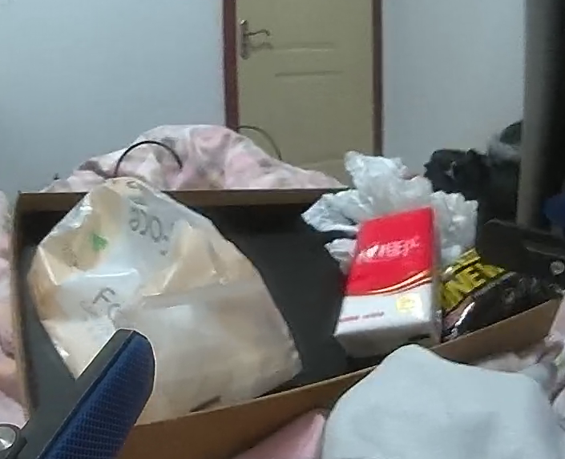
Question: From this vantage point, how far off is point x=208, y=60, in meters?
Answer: 2.24

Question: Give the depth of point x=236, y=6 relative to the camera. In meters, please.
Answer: 2.20

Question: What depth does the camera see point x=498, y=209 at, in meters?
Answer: 1.42

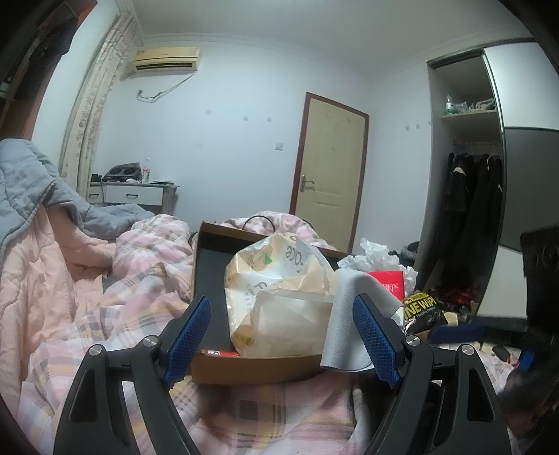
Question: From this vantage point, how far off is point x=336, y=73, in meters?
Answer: 2.13

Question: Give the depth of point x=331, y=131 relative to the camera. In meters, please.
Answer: 2.29

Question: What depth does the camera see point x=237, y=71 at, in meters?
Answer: 1.83

